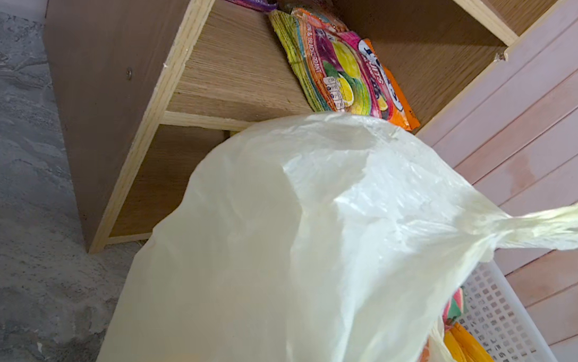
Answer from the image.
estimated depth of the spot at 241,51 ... 0.327 metres.
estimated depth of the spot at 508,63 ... 0.717 metres.
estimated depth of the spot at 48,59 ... 0.428 metres.
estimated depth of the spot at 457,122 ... 0.796 metres.
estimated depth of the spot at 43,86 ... 0.409 metres.
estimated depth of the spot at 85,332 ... 0.301 metres.
